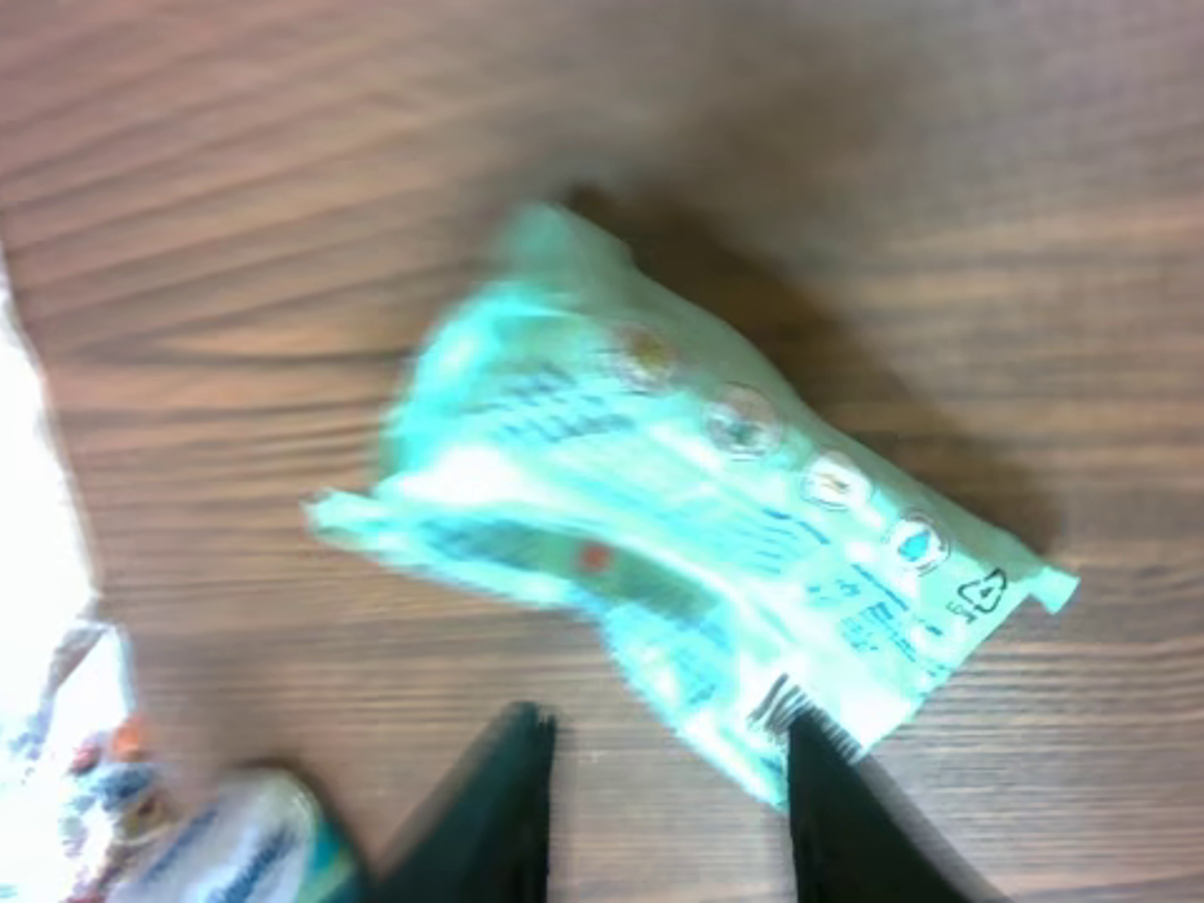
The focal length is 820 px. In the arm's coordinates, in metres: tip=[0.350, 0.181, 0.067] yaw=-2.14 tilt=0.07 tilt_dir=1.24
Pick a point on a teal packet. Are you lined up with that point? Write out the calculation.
Teal packet: pixel (675, 540)
Spot straight below the gripper: (711, 538)
Gap right in the picture ≈ -0.007 m
Gap up in the picture ≈ -0.001 m
Picture right, in the arm's axes = (cos(yaw), sin(yaw)) = (cos(-2.14), sin(-2.14)) = (-0.539, -0.842)
Picture up, in the arm's axes = (-sin(yaw), cos(yaw)) = (0.842, -0.539)
Move = gap right × picture right + gap up × picture up = -0.007 × (-0.539, -0.842) + (-0.001) × (0.842, -0.539) = (0.003, 0.006) m
Target = tip + move = (0.350, 0.181) + (0.003, 0.006) = (0.353, 0.187) m
Length of the move = √(0.003² + 0.006²) = 0.007 m
Lined up (within 0.02 m)? 0.007 < 0.02, so yes
